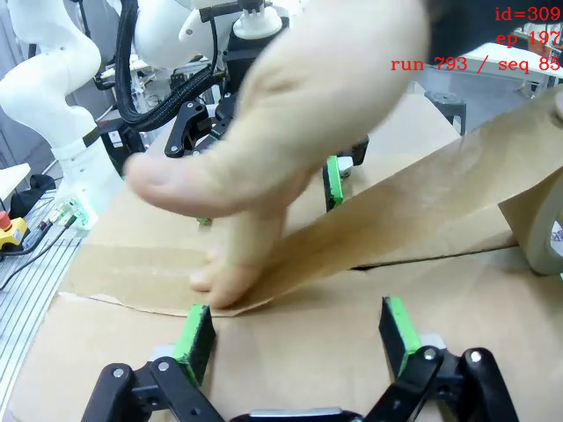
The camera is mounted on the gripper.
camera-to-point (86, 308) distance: 11.7 inches
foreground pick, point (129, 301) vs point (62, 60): point (129, 301)
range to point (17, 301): 18.5 inches
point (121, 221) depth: 16.0 inches
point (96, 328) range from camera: 10.9 inches
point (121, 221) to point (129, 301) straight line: 5.9 inches
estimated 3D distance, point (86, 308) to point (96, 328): 1.4 inches
